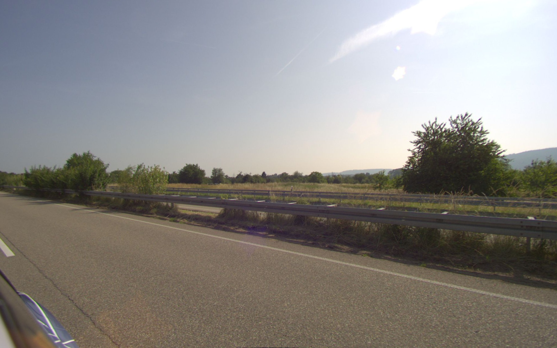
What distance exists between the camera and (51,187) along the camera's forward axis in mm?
24293

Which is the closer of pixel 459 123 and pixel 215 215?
pixel 215 215

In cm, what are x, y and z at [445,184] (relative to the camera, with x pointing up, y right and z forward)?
(-127, 1930, 3269)

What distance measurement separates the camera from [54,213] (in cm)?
1325

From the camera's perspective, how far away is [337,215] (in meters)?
7.00

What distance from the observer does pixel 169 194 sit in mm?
13661

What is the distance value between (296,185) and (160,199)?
143 feet

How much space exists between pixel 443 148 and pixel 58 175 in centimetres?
3976

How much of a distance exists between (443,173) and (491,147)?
816 cm

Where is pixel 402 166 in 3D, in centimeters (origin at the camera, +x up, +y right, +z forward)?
(88, 1867, 4198)

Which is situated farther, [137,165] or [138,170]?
[137,165]

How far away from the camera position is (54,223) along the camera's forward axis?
32.8 feet

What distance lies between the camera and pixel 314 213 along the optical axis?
740cm

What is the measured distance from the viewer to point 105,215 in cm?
1205

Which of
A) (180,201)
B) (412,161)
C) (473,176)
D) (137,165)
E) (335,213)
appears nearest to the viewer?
(335,213)

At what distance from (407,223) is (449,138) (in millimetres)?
38699

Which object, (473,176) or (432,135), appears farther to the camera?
(432,135)

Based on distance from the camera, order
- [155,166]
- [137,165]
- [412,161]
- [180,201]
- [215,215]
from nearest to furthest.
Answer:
[180,201]
[215,215]
[155,166]
[137,165]
[412,161]

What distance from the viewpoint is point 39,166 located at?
112ft

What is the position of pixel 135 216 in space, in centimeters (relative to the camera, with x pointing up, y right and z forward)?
(-169, -555, 1160)

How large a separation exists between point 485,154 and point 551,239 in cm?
3718

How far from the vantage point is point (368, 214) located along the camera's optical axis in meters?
6.59

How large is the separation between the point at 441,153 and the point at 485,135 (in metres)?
7.38
